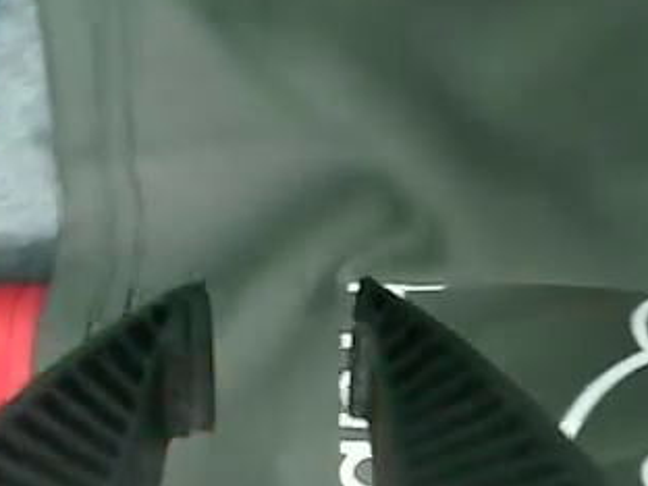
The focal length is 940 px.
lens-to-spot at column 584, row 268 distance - 21.2 cm.
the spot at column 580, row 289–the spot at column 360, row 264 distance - 4.9 cm.
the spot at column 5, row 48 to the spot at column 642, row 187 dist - 13.4 cm.
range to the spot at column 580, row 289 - 21.5 cm.
